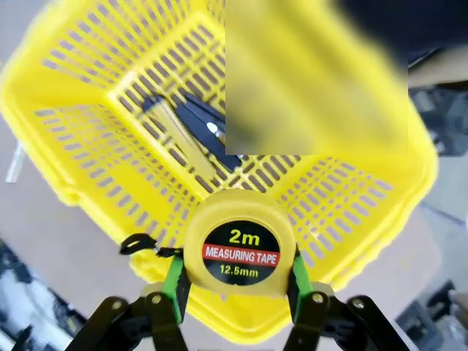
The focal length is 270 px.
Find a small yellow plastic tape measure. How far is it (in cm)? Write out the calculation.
Position in the image: (239, 245)
Edge pixels: (185, 239), (295, 243)
Span in the image = √((295 - 185)² + (243 - 239)²) = 110 px
Physical span ≈ 5.2 cm
Depth = focal length · physical span / span in the image = 270 · 5.2 / 110 = 12.8 cm
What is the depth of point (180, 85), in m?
0.345
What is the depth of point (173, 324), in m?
0.084
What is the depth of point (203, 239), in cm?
11.9
